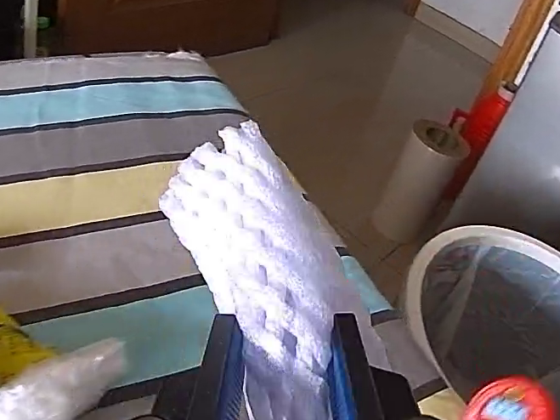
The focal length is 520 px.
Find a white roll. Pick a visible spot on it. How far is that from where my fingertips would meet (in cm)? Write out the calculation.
Where the fingertips would meet: pixel (287, 329), depth ≈ 13.1 cm
White roll: pixel (432, 149), depth ≈ 99.7 cm
Forward = object depth - fingertip depth = 99.7 - 13.1 = 86.6 cm
Right of the fingertips ≈ 28.4 cm
Down from the fingertips ≈ -12.1 cm
Distance = sqrt(forward^2 + right^2 + down^2) = sqrt(86.6^2 + 28.4^2 + (-12.1)^2) = 91.9 cm
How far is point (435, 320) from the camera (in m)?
0.50
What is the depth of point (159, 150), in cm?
35.0
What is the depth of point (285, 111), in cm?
144.9
